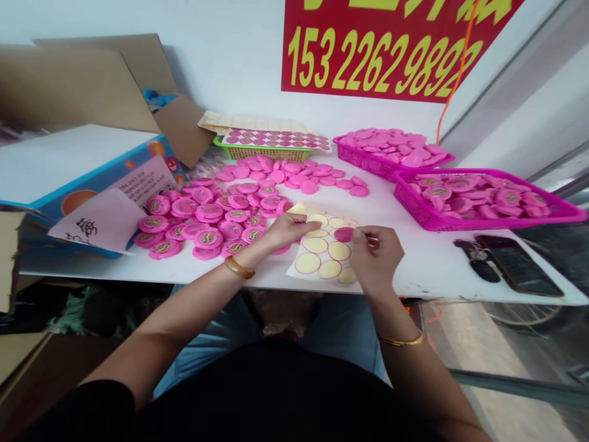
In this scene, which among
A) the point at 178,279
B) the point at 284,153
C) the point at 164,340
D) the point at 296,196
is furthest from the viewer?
the point at 284,153

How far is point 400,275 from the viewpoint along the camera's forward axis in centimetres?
39.1

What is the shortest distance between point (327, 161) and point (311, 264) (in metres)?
0.612

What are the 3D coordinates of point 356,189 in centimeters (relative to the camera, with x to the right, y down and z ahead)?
(18.9, -12.9, 59.6)

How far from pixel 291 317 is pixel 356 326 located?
0.615 metres

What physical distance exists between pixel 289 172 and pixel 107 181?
16.84 inches

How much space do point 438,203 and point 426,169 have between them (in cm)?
21.7

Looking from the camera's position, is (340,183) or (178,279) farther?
(340,183)

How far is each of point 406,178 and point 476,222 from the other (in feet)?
0.739

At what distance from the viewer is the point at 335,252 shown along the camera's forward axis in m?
0.311

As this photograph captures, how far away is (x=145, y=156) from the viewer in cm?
38.1

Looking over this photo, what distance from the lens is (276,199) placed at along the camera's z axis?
0.490 metres

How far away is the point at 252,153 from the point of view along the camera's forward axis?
0.652 metres

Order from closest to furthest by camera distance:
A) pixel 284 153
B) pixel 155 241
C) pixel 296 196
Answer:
pixel 155 241 → pixel 296 196 → pixel 284 153

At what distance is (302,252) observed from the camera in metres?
0.290

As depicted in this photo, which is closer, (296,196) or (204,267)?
(204,267)

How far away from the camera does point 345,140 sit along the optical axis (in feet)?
2.230

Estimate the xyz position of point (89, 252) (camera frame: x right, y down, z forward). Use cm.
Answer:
(-40.1, 8.1, 35.9)

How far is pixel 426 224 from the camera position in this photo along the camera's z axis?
1.585ft

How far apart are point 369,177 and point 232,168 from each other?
0.465 m

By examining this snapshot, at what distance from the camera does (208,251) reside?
0.377 metres

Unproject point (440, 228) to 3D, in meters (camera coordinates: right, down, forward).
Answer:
(0.342, 0.024, 0.469)

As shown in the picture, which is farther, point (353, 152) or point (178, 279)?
point (353, 152)
